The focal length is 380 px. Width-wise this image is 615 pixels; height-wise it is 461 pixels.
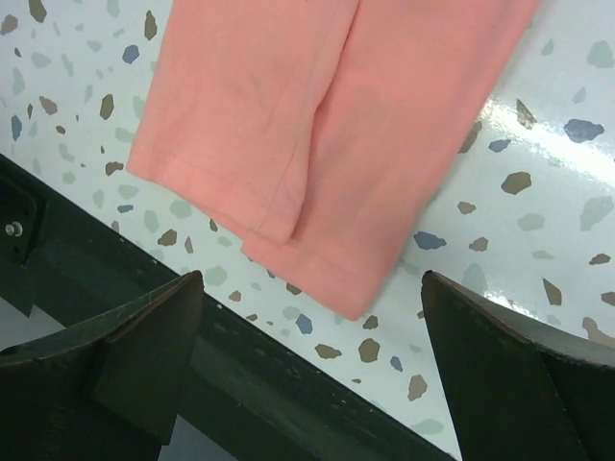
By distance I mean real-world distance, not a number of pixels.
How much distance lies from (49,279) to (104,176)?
4.62 inches

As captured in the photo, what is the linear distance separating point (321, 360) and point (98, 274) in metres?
0.204

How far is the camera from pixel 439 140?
0.227m

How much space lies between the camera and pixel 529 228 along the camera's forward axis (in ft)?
0.724

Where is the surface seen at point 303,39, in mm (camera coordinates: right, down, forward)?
(-8, -126, 240)

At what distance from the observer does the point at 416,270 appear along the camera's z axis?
9.63 inches

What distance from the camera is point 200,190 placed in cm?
28.1

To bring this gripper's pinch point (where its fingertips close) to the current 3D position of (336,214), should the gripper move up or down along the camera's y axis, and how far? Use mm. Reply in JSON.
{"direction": "up", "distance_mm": 32}

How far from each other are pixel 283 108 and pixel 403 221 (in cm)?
10.9

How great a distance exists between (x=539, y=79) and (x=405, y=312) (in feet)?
0.520

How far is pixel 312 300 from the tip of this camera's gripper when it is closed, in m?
0.124

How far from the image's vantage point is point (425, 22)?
21.7cm

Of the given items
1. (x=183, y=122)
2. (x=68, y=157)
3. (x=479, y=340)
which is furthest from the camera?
(x=68, y=157)

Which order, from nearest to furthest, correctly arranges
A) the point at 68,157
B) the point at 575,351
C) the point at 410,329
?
the point at 575,351 → the point at 410,329 → the point at 68,157

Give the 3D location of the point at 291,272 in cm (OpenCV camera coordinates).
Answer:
(-1.6, 2.5, 26.5)

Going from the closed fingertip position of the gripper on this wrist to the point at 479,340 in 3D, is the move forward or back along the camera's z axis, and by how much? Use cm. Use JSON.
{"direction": "back", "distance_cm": 5.1}

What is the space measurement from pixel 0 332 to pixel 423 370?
40.5 centimetres

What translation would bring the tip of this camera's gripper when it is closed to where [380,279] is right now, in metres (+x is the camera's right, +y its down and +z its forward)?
(0.045, 0.011, 0.103)

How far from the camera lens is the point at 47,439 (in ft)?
0.216

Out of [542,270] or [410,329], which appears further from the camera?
[410,329]

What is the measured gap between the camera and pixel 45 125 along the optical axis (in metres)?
0.316

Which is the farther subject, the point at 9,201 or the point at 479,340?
the point at 9,201

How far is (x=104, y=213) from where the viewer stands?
313 millimetres

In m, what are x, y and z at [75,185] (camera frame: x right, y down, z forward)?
(-0.203, -0.043, 0.317)

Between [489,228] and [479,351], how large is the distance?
14.7 centimetres

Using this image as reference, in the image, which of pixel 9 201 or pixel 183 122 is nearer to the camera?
pixel 183 122

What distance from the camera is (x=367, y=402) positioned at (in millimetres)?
271
